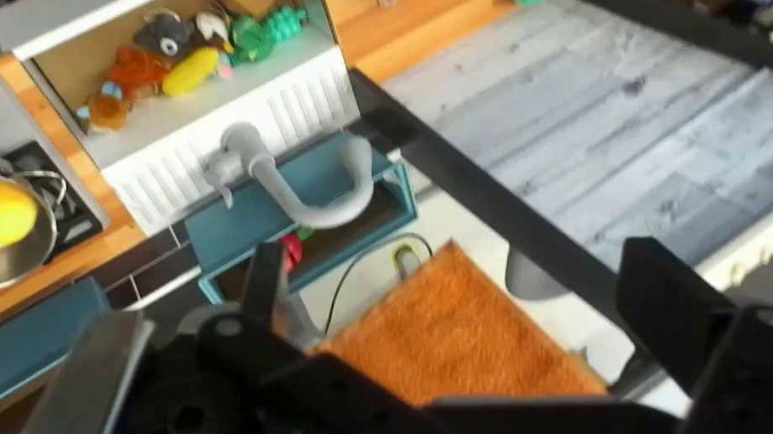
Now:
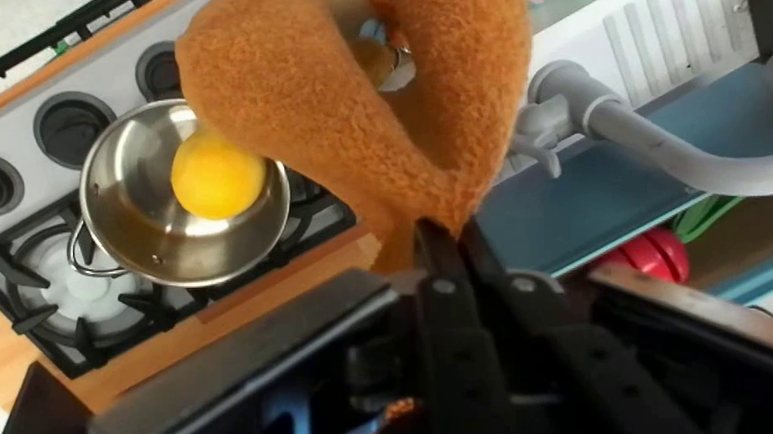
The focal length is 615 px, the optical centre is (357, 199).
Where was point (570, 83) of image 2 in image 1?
[244, 142]
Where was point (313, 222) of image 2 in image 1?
[72, 231]
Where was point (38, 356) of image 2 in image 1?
out of view
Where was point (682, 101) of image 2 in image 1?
[306, 155]
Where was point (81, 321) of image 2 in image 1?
out of view
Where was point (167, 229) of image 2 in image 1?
out of view
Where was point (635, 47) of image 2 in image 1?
[286, 113]
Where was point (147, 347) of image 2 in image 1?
out of view
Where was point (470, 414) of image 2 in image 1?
on the gripper
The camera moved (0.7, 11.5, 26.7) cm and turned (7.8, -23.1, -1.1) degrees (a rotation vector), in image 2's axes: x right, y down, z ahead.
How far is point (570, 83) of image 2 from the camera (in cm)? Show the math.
Match in image 1: (244, 142)
Lens distortion: small
Corrected for the turn = (244, 142) rotated by (-7.8, 23.1, 1.1) degrees = (496, 227)
Disparity in y = 227 - 83 = 144 px
Pixels from centre = 227 - 199 = 28 px
Depth = (focal length * move down - pixels from centre * move ahead) / disparity = (615 * 11.5 - 28 * 26.7) / 144 = (7072.5 - 747.6) / 144 = 6324.9 / 144 = 43.9 cm
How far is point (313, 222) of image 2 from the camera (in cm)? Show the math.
Match in image 1: (72, 231)
Lens distortion: small
Corrected for the turn = (72, 231) rotated by (-7.8, 23.1, 1.1) degrees = (335, 307)
Disparity in y = 307 - 222 = 85 px
Pixels from centre = 307 - 199 = 108 px
Depth = (focal length * move down - pixels from centre * move ahead) / disparity = (615 * 11.5 - 108 * 26.7) / 85 = (7072.5 - 2883.6) / 85 = 4188.9 / 85 = 49.3 cm
